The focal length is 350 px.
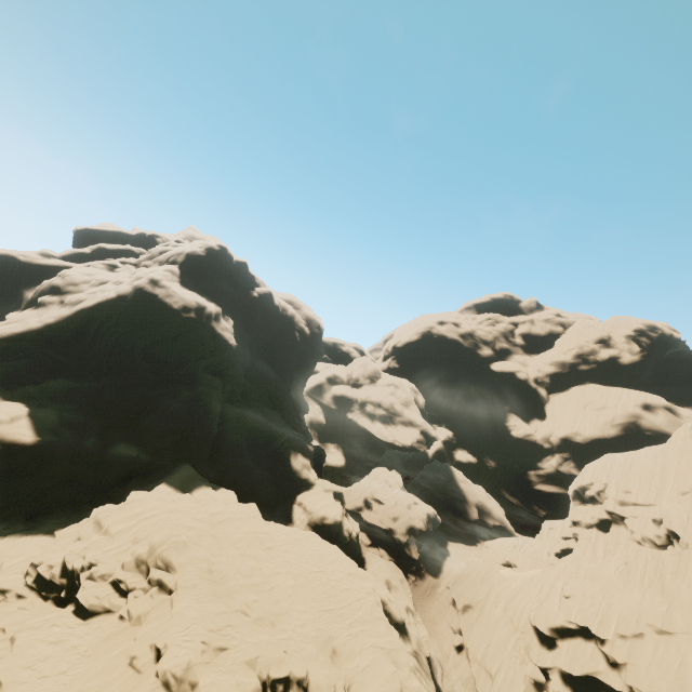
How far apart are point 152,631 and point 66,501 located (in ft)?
58.6

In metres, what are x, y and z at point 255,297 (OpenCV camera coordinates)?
(-15.79, -8.41, 60.50)

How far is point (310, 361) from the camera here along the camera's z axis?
67000 mm

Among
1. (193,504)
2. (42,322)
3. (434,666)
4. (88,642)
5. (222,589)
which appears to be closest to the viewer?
(88,642)

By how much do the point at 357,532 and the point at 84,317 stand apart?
4052 centimetres

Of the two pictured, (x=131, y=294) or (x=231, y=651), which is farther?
(x=131, y=294)

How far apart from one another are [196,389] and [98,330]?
39.7ft

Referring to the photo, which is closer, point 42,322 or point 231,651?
point 231,651

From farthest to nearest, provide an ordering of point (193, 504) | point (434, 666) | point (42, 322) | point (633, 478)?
point (633, 478) > point (434, 666) > point (42, 322) > point (193, 504)

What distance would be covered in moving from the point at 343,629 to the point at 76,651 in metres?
15.5

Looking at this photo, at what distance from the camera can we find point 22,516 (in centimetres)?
2614

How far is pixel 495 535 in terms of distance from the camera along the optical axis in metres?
71.1

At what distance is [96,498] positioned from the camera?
29875 mm

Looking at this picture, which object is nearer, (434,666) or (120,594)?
(120,594)

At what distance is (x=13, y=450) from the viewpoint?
85.9ft

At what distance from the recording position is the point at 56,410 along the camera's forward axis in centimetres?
3139

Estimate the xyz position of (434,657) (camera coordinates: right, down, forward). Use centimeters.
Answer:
(990, 3505, 3888)

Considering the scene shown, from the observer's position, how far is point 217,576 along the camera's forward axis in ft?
73.5

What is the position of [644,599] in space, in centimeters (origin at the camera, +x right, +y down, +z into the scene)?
(2905, 2464, 3362)

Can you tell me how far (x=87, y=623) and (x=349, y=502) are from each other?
4557cm

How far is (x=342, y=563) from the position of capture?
32.7m

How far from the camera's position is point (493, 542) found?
187 feet

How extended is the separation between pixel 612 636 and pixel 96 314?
59914mm
